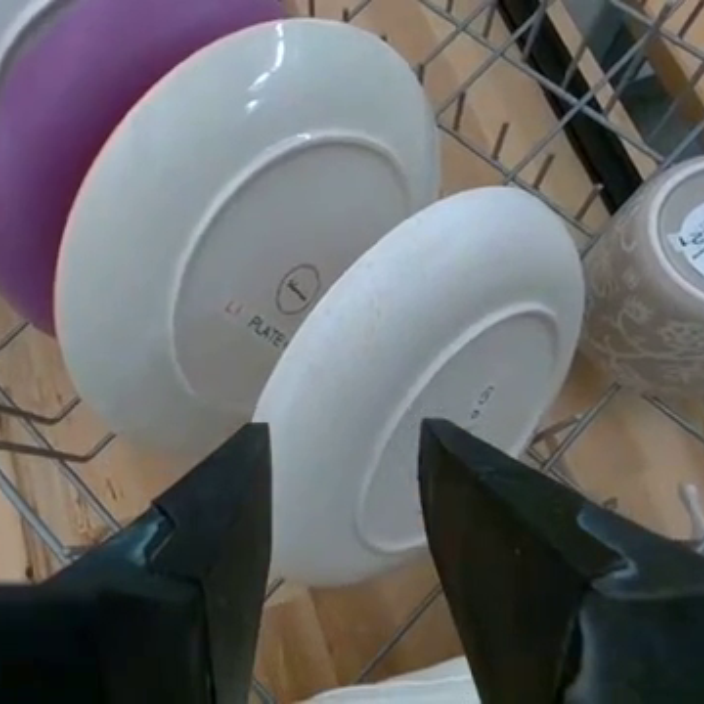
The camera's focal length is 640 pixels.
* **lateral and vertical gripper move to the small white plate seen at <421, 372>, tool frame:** right: 3.7 cm; down: 2.8 cm
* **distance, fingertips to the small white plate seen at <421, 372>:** 11.6 cm
